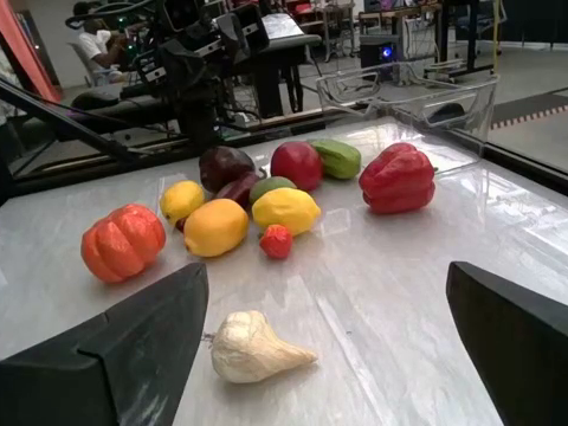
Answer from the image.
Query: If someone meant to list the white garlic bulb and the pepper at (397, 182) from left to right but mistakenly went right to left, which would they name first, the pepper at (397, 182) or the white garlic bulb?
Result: The pepper
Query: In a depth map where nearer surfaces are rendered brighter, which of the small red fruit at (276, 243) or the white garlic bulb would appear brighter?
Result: The white garlic bulb
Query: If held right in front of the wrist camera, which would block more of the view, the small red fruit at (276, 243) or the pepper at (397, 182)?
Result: The pepper
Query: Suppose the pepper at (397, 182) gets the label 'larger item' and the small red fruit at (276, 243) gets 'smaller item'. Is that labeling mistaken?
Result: No
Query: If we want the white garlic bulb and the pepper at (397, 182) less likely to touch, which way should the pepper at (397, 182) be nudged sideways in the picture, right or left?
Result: Right
